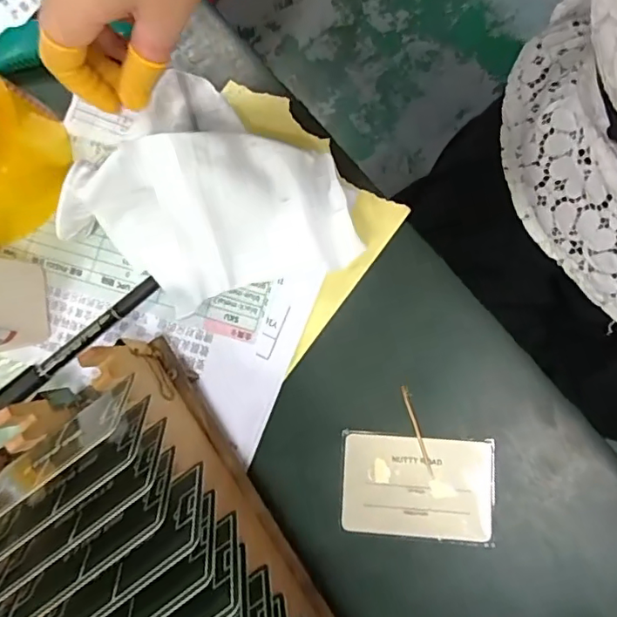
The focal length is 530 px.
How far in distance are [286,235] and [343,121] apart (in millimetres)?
864

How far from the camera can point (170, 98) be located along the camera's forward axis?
0.346 m

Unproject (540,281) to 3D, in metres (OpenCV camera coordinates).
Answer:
(0.208, -0.024, 0.456)

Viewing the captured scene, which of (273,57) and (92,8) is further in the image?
(273,57)

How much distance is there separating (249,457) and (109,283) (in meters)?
0.145

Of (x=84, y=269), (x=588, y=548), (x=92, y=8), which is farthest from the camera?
(x=84, y=269)

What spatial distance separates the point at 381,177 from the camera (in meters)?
1.124

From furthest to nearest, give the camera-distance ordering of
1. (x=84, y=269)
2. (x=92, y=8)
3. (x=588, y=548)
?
(x=84, y=269)
(x=588, y=548)
(x=92, y=8)

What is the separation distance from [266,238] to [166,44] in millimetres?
122

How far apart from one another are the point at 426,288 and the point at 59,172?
0.261m

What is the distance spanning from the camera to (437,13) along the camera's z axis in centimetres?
107.1

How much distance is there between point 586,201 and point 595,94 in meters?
0.080

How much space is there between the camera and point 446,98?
3.497 ft

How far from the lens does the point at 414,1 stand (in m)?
1.083

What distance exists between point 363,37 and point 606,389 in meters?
0.928

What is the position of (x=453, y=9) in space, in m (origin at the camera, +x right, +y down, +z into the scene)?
(0.314, -0.651, 1.064)

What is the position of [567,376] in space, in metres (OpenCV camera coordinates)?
(0.240, 0.062, 0.477)

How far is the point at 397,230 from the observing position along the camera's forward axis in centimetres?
32.8

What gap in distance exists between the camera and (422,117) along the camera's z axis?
107.4 cm

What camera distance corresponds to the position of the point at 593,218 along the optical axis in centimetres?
36.7

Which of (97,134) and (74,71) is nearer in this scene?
(74,71)

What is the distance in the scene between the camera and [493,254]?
16.93 inches

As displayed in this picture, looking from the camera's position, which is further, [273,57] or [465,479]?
[273,57]
